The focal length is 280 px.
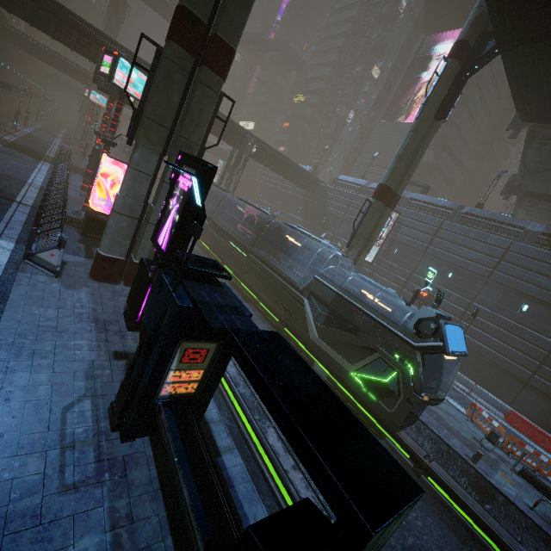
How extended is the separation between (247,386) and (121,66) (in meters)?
17.6

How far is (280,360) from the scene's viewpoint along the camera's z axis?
4.10 m

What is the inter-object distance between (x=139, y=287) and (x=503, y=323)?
89.0 feet

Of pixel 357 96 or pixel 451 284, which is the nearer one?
pixel 451 284

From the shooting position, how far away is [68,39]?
22.0 metres

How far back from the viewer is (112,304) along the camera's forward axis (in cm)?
1023

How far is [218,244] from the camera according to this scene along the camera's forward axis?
24906 millimetres

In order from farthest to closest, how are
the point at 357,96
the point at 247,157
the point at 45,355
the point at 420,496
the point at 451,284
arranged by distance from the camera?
the point at 357,96 > the point at 247,157 > the point at 451,284 > the point at 45,355 > the point at 420,496

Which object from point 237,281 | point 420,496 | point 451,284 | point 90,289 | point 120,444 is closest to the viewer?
point 420,496

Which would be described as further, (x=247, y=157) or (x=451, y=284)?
(x=247, y=157)

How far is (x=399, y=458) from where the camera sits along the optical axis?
37.1 ft

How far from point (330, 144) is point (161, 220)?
61.5 meters

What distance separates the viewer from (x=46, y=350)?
278 inches

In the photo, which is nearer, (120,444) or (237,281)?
(120,444)

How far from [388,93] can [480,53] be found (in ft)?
150

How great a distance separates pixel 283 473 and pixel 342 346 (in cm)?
717

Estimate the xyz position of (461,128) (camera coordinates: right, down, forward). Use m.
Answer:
(29.73, -23.41, 43.94)

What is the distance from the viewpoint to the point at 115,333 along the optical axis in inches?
348

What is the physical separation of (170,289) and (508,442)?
691 inches

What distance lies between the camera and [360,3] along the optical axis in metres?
57.5

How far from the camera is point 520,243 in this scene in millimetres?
22922

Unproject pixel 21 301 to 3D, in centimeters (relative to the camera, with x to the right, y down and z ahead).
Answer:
(-763, 79, 826)

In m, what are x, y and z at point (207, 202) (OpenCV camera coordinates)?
(-8.45, -8.99, 34.03)
